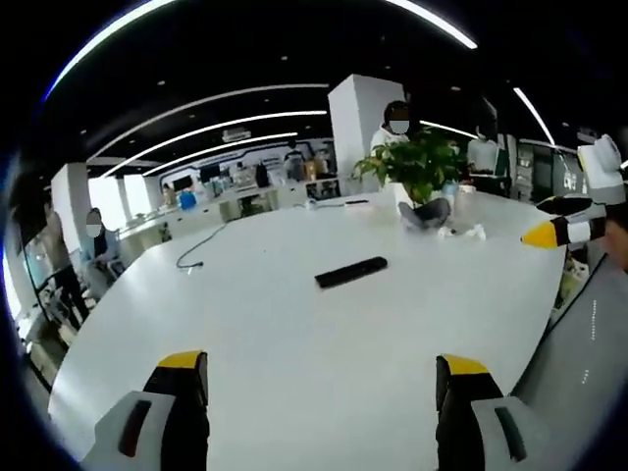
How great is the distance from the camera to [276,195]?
2.858 meters

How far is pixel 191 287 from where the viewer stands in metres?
0.423

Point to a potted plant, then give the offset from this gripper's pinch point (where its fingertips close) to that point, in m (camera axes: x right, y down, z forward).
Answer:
[421, 174], offset (0.305, -0.299, 0.442)

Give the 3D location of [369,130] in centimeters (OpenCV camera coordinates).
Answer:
(70.9, -197.0, 283.8)

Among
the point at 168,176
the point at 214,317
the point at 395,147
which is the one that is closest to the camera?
the point at 214,317

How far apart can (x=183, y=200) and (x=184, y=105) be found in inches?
73.06

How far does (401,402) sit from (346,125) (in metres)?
3.797

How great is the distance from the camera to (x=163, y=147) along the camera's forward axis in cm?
369.0

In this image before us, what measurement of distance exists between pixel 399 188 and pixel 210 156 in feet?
18.497

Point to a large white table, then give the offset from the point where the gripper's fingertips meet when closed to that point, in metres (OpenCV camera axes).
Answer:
(294,334), offset (-0.040, 0.063, 0.150)

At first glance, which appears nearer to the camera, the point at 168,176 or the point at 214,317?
the point at 214,317

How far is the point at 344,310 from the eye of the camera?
310mm

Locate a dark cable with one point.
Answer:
(200, 264)

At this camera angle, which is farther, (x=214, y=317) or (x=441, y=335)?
(x=214, y=317)

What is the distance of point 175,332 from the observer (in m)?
0.278

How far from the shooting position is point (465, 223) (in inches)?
20.27

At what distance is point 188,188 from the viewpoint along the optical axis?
4192 mm

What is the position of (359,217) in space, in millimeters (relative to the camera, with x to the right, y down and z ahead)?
(132, -137, 774)

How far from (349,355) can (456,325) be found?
0.157 metres

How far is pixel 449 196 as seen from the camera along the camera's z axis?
1.879 feet

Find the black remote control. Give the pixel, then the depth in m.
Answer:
(350, 271), 0.398 m
